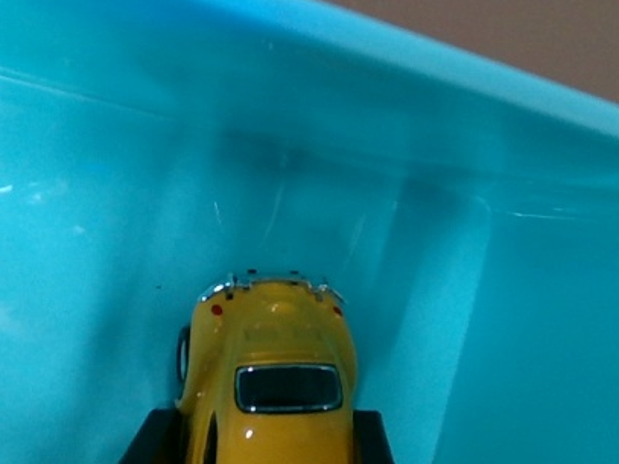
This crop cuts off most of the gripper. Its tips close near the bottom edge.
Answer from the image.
### fingers -> the teal tray at (76, 120): lateral, vertical, depth?
Left: 4.7cm, up: 8.8cm, back: 0.7cm

### How far off is the yellow beetle car at (265, 353) from the hand's fingertips?
4.0cm

